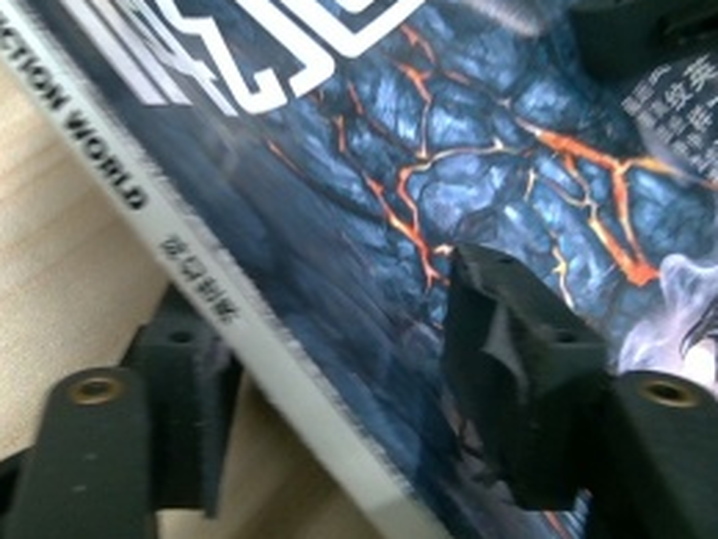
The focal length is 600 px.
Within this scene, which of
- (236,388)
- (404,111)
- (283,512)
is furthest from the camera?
(404,111)

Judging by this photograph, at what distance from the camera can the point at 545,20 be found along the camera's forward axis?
0.159 m

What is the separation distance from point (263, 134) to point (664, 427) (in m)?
0.096

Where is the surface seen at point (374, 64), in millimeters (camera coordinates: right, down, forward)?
(3, -48, 142)

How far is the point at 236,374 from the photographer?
8.3cm

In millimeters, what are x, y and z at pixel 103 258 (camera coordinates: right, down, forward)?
(-52, -2, 116)

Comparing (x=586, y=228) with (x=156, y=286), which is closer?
(x=156, y=286)

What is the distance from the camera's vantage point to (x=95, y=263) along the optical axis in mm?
115

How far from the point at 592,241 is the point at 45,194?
124 mm

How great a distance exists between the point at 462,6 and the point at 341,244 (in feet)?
0.234

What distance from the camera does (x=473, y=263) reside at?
0.097m

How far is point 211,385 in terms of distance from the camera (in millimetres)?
71

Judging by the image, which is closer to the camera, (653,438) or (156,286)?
(653,438)

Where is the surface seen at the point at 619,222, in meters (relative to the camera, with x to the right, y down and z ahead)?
(0.062, -0.011, 0.151)

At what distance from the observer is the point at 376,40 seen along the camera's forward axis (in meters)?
0.144

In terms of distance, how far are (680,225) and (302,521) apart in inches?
4.59

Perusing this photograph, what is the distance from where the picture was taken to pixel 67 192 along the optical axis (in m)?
0.119

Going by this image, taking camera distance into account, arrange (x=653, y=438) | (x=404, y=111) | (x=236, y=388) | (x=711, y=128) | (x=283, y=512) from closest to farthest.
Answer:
1. (x=653, y=438)
2. (x=236, y=388)
3. (x=283, y=512)
4. (x=404, y=111)
5. (x=711, y=128)

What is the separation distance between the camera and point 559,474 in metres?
0.080

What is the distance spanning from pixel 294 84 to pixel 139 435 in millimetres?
101

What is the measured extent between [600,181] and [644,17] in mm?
38

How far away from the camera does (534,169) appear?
0.483 ft

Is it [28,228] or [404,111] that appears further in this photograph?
[404,111]
